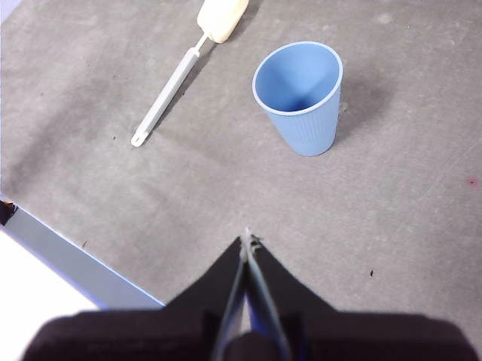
Centering the tool tip on the cup seen at (297, 80) calls for a sideways translation of 0.055 m right.
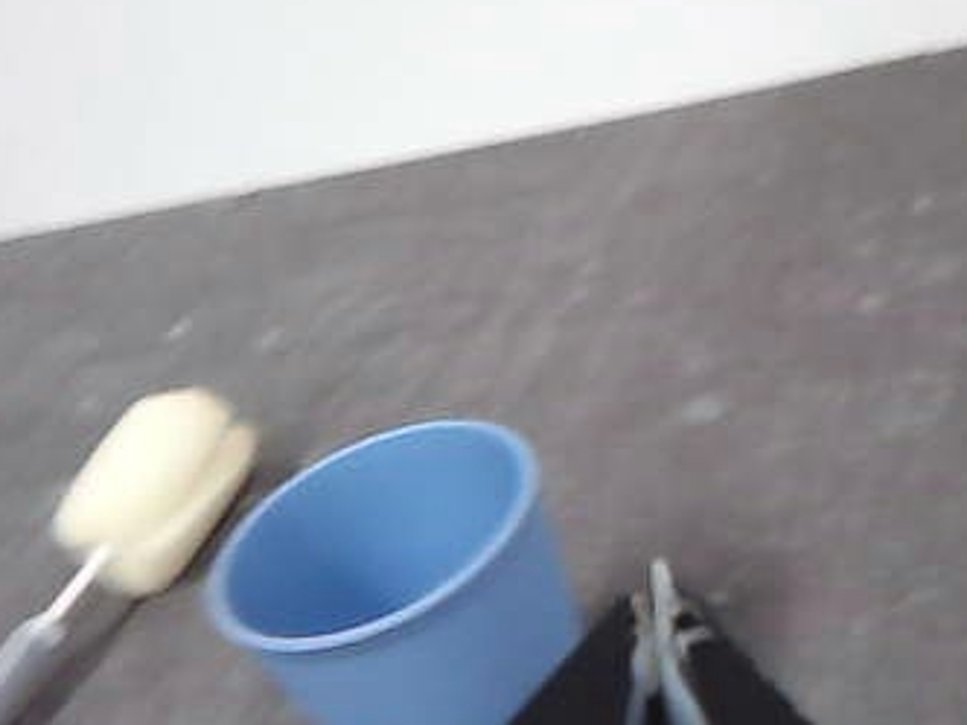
Centering the tool tip on the cup seen at (391, 583) calls for a sideways translation of 0.075 m left.
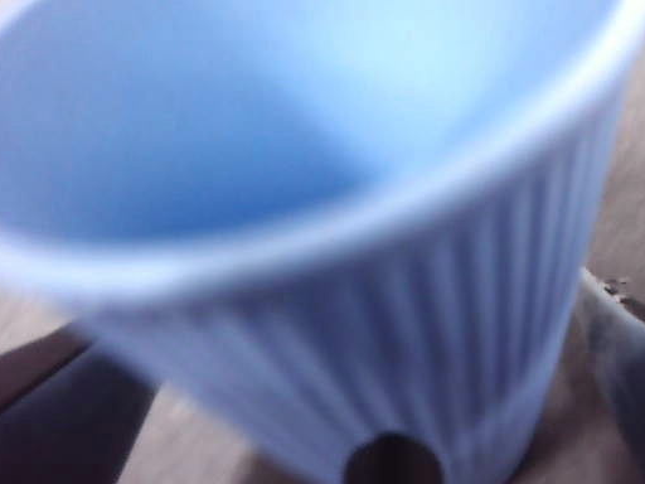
Centering the tool tip on the cup seen at (294, 131) calls for a sideways translation of 0.019 m left.
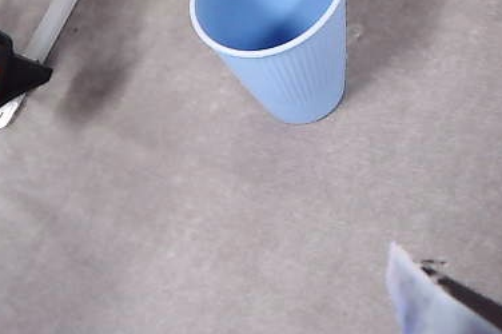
Centering the tool tip on the cup seen at (267, 8) calls for a sideways translation of 0.051 m right.
